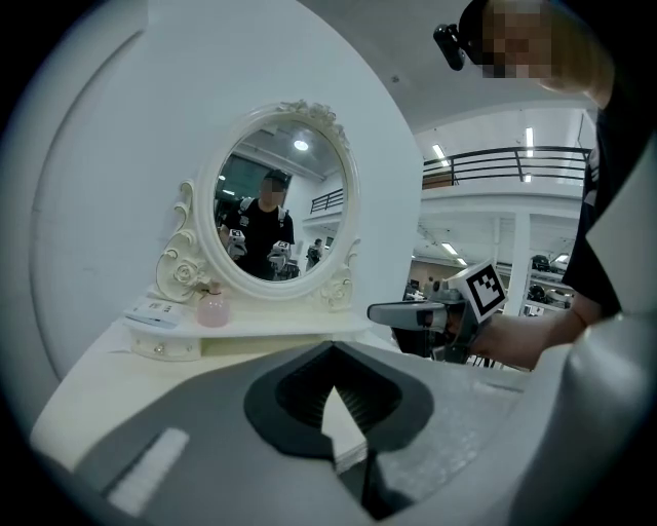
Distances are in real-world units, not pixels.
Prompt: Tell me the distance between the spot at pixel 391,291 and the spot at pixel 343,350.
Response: ~88.9 centimetres

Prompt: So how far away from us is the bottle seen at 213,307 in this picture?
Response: ~30.2 centimetres

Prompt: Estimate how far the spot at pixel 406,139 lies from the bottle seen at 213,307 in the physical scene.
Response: ~133.4 centimetres

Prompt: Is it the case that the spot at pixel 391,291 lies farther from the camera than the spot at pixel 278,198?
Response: Yes

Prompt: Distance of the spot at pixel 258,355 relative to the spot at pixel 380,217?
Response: ~74.8 centimetres

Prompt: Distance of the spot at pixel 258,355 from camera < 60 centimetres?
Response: Yes

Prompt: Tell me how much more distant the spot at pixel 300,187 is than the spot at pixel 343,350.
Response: ~41.2 centimetres

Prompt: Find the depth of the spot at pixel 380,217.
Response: ~72.4 centimetres

